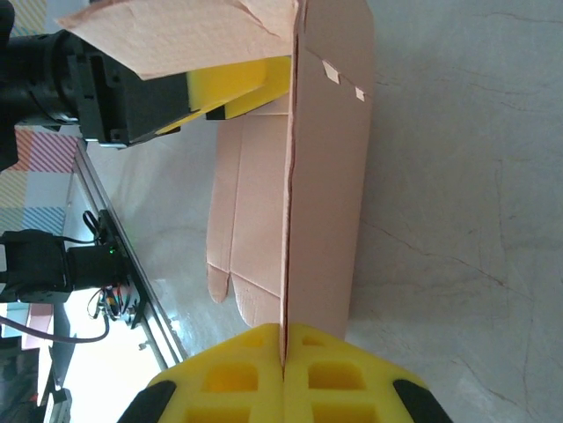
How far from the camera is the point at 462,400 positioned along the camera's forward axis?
0.176m

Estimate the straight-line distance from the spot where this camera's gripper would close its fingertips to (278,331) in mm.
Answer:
10

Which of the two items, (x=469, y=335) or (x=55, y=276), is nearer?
(x=469, y=335)

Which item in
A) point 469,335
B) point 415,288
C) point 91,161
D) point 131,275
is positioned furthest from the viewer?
point 91,161

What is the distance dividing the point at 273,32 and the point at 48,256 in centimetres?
45.0

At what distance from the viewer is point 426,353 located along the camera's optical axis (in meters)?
0.189

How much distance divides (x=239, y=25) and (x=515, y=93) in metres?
0.135

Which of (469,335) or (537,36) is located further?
(469,335)

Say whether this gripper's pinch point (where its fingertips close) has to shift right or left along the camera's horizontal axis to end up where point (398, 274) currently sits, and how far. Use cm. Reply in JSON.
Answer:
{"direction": "right", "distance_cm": 6.9}

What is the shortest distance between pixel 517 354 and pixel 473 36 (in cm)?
15.4

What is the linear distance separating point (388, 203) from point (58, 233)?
811 mm

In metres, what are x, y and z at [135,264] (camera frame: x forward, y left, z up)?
(0.478, 0.196, -0.072)

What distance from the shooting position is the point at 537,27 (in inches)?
5.98

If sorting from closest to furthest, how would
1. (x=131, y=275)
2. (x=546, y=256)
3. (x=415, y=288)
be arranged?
(x=546, y=256) < (x=415, y=288) < (x=131, y=275)

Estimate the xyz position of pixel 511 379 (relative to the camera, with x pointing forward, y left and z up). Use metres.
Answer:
(0.160, -0.110, -0.078)

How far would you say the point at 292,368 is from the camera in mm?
67

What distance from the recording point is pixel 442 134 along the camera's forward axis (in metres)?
0.181

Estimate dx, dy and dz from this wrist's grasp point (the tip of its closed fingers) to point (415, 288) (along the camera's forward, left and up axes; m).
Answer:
(0.100, -0.076, -0.007)

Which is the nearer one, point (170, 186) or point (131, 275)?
point (170, 186)

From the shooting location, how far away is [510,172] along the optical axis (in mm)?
160

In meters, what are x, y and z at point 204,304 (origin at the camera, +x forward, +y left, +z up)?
(0.351, 0.074, -0.093)

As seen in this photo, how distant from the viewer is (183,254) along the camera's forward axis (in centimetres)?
38.2

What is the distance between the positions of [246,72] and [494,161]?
12.4cm

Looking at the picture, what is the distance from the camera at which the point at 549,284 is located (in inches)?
5.89

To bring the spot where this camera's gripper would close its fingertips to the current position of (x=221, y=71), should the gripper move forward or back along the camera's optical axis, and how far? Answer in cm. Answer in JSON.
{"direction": "forward", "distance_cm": 5.4}

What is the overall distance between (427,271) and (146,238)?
1.203ft

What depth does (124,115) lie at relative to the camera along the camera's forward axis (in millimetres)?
167
